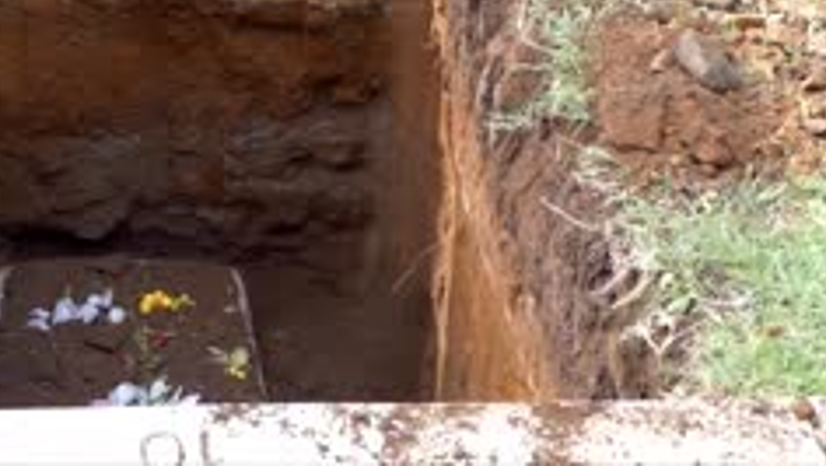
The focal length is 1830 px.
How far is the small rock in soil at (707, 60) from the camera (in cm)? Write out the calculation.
Edge pixels: (678, 34), (737, 88)
True span ≈ 15.2 cm
Apparent span = sqrt((737 - 678)^2 + (88 - 34)^2) = 80 px
Depth = focal length * true span / apparent span = 1830 * 15.2 / 80 = 347.7 cm
